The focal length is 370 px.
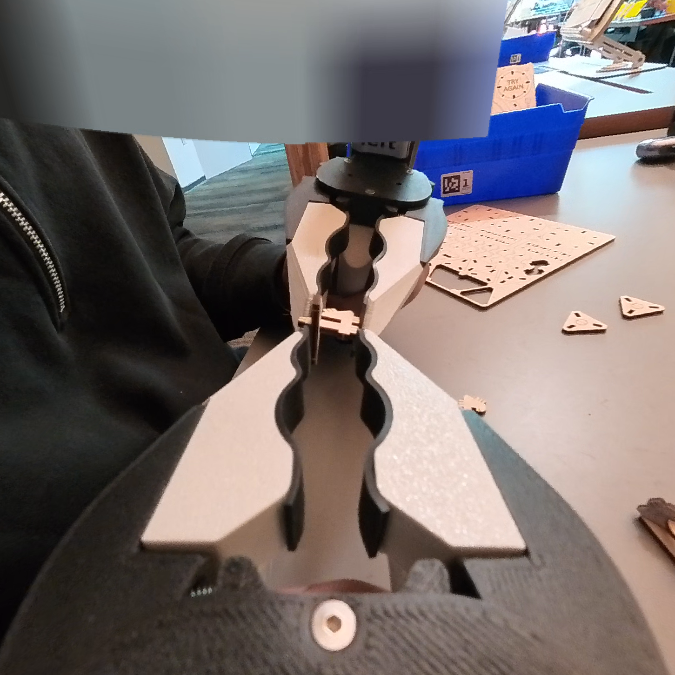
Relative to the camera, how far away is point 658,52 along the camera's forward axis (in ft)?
11.35

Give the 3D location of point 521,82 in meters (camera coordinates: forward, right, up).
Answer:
(0.604, 0.279, 0.384)

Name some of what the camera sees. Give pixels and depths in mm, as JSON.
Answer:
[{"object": "cut-out wooden sheet", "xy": [517, 248], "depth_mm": 400}]

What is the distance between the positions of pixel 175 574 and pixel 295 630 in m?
0.02

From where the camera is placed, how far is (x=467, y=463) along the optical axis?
0.253ft

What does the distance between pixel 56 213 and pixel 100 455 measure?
0.14m

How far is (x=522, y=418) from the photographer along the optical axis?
0.745 feet

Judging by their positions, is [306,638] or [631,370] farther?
[631,370]

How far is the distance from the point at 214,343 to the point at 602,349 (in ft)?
1.00

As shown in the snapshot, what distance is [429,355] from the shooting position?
28.9 cm

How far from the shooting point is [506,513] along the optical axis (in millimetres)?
66

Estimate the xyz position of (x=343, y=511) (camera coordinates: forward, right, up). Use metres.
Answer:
(0.196, 0.003, -0.095)

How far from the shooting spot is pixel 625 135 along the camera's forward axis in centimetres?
67.7

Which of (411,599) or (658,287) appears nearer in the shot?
(411,599)

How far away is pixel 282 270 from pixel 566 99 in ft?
1.49

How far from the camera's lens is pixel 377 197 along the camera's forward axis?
0.23 meters

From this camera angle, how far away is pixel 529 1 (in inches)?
182.85

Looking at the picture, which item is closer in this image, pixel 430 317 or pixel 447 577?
pixel 447 577
